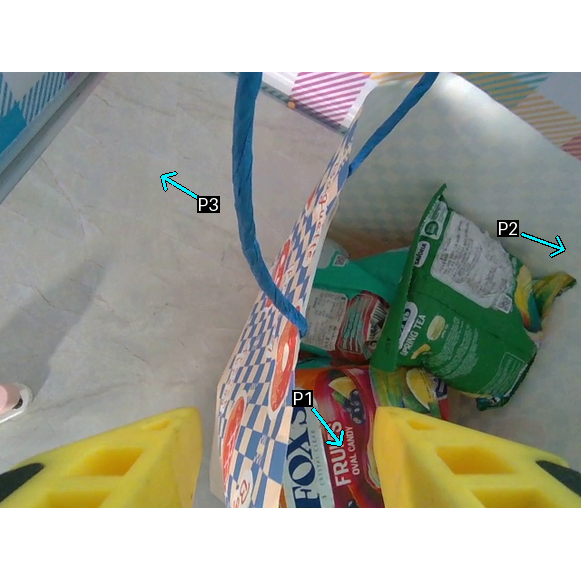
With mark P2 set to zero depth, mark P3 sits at 15.8cm.
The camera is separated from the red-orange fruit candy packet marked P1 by 25.1cm.
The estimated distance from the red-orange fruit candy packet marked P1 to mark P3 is 35.0cm.
